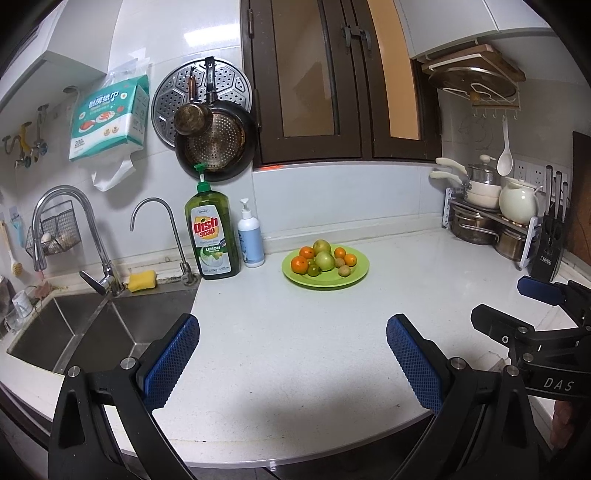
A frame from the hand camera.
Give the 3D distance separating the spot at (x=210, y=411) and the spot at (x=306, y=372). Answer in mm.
About 155 mm.
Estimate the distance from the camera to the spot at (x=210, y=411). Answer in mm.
About 241 mm.
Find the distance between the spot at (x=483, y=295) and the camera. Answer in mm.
About 386 mm.
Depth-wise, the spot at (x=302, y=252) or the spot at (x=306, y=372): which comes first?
The spot at (x=306, y=372).
